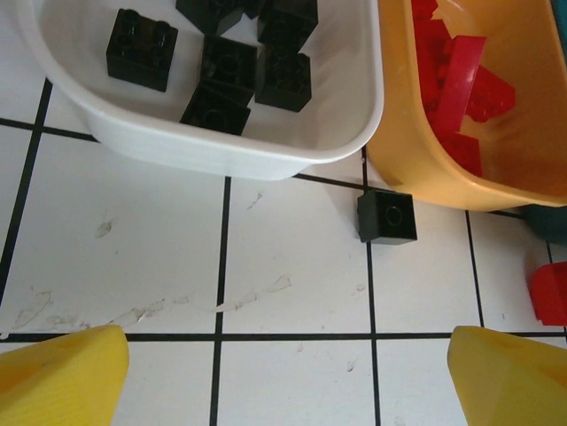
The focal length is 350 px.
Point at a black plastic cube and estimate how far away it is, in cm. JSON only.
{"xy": [140, 48], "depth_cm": 18.5}
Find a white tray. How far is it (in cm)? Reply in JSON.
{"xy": [130, 117], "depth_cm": 13.0}
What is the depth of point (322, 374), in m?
0.202
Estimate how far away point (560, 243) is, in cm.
30.3
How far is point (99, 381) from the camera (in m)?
0.082
